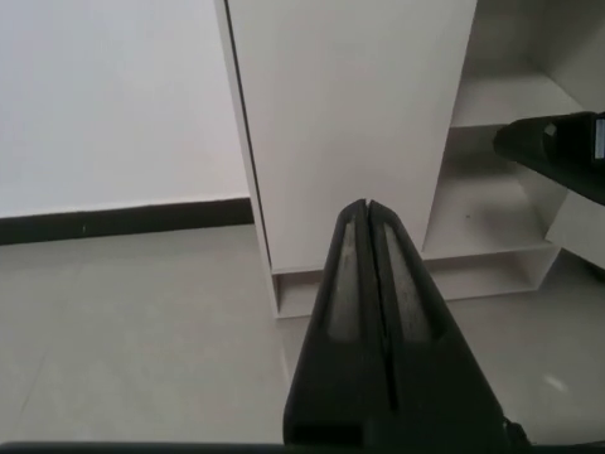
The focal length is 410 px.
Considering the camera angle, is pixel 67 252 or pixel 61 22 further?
pixel 67 252

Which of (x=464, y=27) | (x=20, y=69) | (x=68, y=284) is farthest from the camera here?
(x=68, y=284)

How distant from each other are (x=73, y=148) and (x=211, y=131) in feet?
0.741

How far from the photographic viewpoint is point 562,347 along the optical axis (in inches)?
25.35

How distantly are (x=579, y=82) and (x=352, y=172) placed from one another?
1.149 feet

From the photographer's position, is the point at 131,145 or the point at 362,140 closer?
the point at 362,140

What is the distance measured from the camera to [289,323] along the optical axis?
2.284 feet

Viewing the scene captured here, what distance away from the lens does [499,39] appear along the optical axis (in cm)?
63.2

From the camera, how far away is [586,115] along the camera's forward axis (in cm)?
33.4

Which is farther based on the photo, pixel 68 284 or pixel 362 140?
pixel 68 284

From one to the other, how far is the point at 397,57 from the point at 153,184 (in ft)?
1.698

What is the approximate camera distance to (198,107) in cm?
66.7

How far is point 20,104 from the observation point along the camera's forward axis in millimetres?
649

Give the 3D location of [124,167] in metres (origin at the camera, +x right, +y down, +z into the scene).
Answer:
(-0.305, -0.103, 0.729)

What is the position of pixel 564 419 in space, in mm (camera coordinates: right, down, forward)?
(390, 288, 574)

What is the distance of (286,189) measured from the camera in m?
0.492

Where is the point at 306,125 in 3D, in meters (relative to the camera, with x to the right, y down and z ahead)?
(0.005, -0.107, 0.436)

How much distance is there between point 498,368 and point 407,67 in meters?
0.492

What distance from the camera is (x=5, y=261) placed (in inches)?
31.15

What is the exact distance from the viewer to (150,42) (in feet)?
1.975

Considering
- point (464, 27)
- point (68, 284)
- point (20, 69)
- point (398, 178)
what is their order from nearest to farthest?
1. point (464, 27)
2. point (398, 178)
3. point (20, 69)
4. point (68, 284)

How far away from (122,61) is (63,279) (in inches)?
15.82

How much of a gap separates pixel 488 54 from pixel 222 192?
0.515 metres
